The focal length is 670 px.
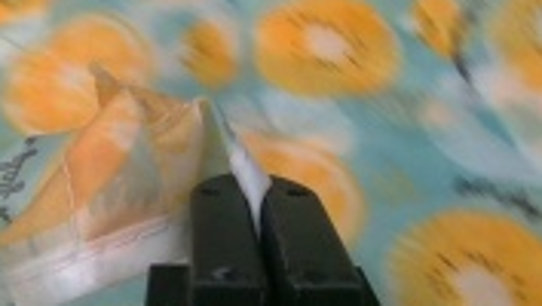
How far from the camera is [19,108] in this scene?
0.207m

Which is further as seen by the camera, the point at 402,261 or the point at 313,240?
the point at 402,261

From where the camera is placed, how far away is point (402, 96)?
21.0 centimetres

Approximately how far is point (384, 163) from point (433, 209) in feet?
0.063

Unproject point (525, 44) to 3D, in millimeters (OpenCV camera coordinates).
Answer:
(79, -34, 223)

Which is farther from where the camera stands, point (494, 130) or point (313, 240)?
point (494, 130)

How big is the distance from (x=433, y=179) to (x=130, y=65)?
0.100m

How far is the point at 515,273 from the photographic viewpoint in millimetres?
176

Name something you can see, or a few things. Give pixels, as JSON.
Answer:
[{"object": "orange-print fabric bag", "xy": [145, 179]}]

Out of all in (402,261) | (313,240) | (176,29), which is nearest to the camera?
(313,240)

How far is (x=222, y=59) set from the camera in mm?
218

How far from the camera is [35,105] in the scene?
0.207 metres

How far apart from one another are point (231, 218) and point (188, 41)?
0.140 metres

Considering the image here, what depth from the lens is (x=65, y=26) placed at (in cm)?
22.4

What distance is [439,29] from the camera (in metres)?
0.231

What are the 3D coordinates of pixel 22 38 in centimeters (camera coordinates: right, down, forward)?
(-8.6, -4.0, 22.2)

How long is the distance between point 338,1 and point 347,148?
6.1 centimetres

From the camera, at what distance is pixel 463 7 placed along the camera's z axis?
235mm
